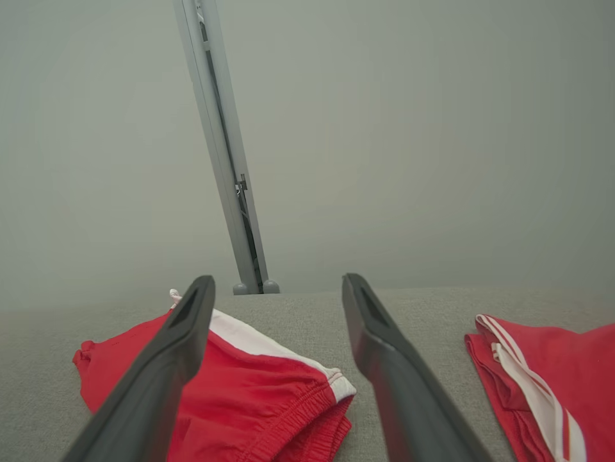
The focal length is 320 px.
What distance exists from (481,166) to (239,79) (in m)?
0.472

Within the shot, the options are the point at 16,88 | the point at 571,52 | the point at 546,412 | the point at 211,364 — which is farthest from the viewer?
the point at 16,88

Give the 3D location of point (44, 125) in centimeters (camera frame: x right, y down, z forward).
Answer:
(-60.0, -24.4, 67.3)

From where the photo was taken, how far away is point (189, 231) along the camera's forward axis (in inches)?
28.09

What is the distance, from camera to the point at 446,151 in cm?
60.3

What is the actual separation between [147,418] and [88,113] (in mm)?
800

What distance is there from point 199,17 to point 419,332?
2.129 ft

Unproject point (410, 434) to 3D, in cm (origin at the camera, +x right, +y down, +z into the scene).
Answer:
(2.0, 3.9, 6.0)

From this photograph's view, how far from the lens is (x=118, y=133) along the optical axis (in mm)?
662

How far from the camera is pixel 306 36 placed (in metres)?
0.577

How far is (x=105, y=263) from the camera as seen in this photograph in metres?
0.769

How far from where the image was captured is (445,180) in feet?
2.026

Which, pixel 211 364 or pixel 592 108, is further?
pixel 592 108

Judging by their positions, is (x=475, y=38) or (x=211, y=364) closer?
(x=211, y=364)

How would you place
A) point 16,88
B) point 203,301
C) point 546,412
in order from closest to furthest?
point 203,301, point 546,412, point 16,88

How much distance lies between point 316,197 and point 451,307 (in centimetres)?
36.8

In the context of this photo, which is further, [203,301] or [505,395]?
[505,395]

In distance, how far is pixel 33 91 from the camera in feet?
2.140

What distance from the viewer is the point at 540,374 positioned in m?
0.231

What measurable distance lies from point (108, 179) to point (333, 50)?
55.2 cm

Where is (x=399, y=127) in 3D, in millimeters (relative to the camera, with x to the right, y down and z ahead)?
(163, -185, 602)

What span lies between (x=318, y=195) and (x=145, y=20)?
0.467m

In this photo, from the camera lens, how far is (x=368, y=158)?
62.4 cm
